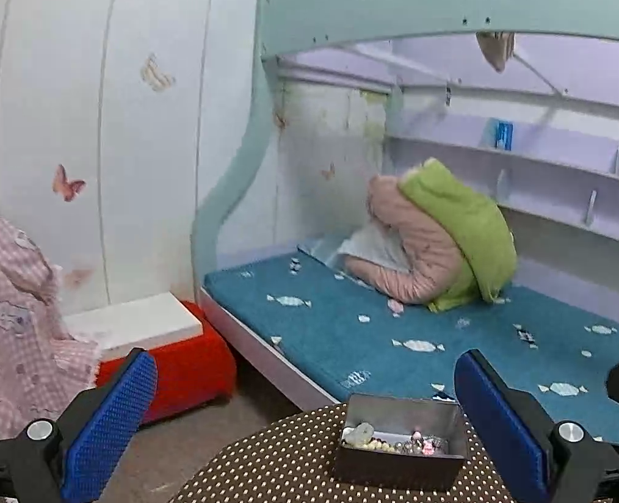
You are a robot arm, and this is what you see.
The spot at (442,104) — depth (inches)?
70.7
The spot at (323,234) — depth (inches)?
77.3
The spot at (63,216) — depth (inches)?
44.2
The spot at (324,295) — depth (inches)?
58.0
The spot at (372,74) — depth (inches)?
71.1
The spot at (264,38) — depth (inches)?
53.5
